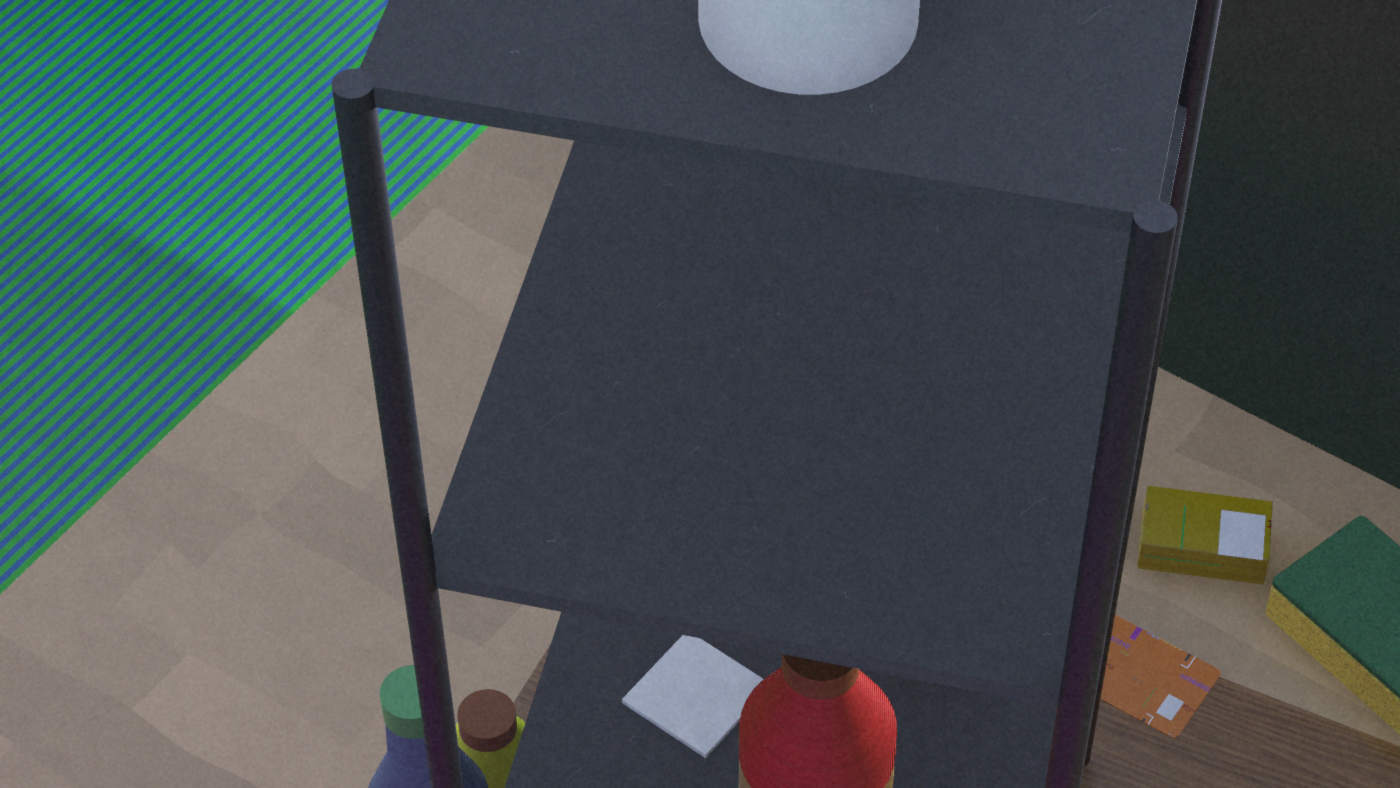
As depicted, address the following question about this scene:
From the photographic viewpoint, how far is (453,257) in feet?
6.174

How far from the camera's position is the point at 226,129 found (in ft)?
9.427

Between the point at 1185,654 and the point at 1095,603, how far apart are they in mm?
696

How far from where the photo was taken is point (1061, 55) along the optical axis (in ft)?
2.999

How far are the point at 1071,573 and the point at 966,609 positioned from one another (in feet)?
0.138

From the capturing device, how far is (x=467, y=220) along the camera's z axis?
190.2 centimetres

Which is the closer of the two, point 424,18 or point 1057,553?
point 424,18

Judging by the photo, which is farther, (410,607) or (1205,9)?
(1205,9)

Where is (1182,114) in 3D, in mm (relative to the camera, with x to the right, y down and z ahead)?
(199, -115, 1247)

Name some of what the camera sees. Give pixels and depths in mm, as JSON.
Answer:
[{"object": "tile", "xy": [693, 694], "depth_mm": 1363}, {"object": "box", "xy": [1205, 534], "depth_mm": 1712}]

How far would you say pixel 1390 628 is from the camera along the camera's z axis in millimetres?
1658

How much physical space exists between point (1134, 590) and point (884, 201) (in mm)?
563

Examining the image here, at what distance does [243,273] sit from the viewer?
108.57 inches

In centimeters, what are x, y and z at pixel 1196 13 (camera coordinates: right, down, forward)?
(19.9, -15.2, 120.9)

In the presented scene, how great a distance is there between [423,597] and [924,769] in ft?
1.059

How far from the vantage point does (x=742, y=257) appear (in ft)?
3.931

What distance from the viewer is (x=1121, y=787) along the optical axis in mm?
1635
